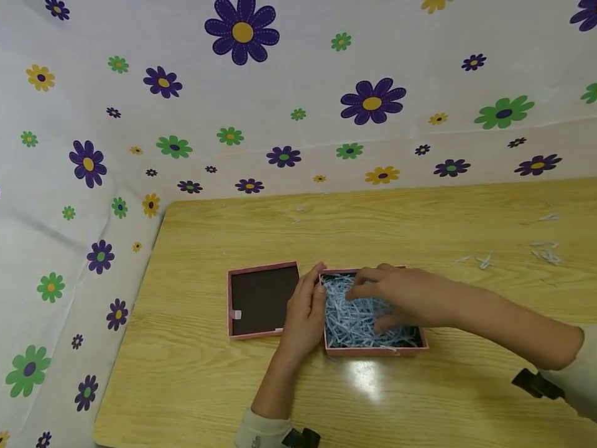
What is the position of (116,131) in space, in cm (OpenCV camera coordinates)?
(-35.9, -20.4, 56.3)

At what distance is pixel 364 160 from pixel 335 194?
0.414 feet

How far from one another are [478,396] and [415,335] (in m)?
0.137

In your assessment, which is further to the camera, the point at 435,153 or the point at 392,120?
the point at 435,153

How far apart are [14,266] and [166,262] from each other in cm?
31.9

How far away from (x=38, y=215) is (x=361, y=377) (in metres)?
0.599

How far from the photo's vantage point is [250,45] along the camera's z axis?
16.58 inches

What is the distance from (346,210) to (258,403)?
463 millimetres

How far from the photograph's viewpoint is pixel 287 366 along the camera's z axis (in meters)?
0.453

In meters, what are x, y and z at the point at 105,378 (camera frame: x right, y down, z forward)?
(-0.375, 0.336, 0.555)

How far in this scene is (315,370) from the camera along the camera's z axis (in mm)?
541

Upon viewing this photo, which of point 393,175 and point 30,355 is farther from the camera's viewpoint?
point 393,175

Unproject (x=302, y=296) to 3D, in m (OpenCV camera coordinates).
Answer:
(0.005, 0.130, 0.499)

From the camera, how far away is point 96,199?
551mm

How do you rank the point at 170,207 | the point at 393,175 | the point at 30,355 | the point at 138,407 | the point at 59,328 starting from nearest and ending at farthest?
the point at 30,355 → the point at 59,328 → the point at 138,407 → the point at 393,175 → the point at 170,207

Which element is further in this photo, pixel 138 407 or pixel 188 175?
pixel 188 175

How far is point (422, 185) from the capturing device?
712 mm

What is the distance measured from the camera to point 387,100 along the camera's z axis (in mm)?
510

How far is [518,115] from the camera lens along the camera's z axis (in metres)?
0.536

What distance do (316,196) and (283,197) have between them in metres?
0.078

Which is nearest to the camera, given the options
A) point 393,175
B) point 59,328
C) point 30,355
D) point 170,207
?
point 30,355

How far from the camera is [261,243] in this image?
70.1 centimetres

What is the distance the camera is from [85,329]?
516mm
